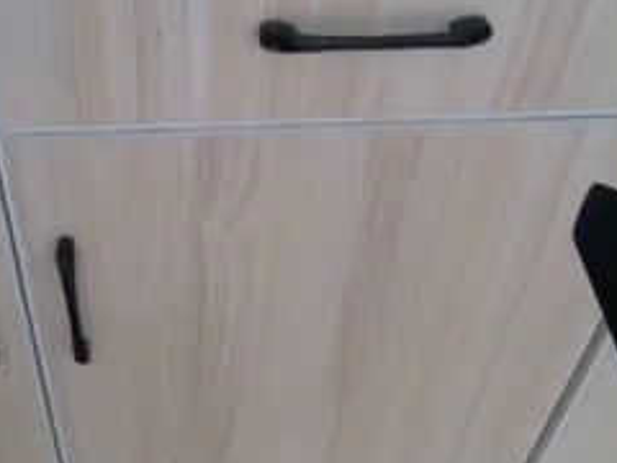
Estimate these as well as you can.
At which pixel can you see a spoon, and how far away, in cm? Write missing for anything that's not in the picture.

missing

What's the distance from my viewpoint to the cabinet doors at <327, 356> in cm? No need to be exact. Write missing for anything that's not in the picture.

Close to 74 centimeters.

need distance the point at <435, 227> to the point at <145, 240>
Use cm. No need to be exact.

About 22 centimeters, straight-line.

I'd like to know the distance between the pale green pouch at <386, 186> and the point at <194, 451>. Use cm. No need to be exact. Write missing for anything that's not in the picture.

missing

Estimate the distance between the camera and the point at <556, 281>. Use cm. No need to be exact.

Roughly 72 centimeters.

